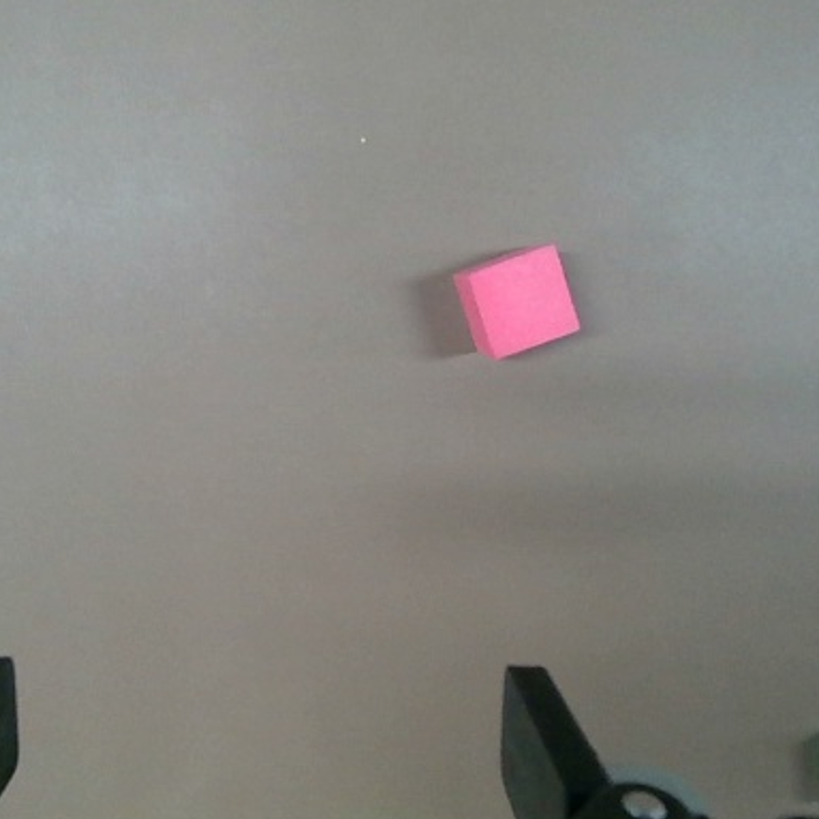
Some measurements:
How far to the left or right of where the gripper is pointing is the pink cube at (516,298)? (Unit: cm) Right: 14.2 cm
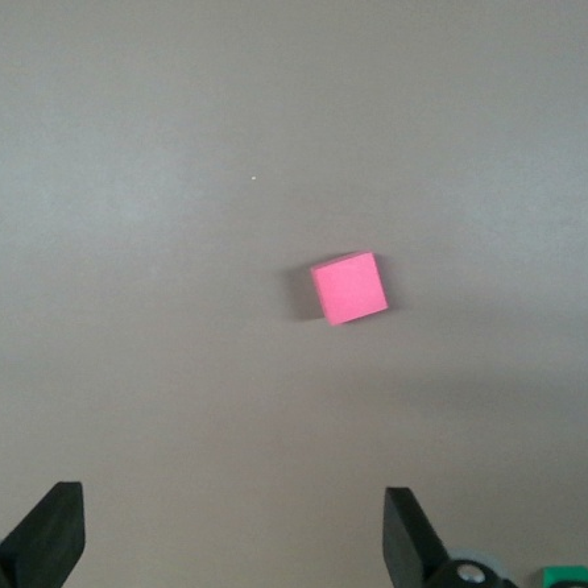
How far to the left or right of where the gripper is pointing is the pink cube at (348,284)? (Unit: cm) Right: 9.1 cm
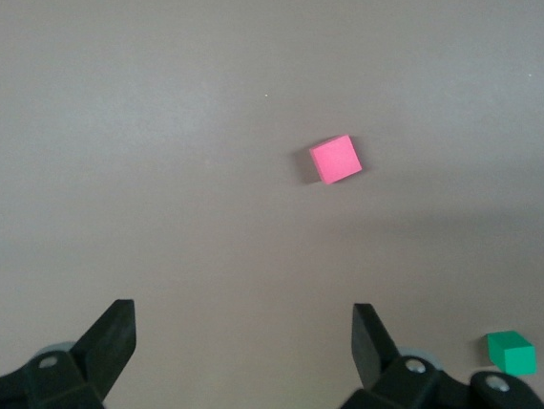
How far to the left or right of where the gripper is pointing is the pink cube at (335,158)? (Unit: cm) Right: 11.4 cm
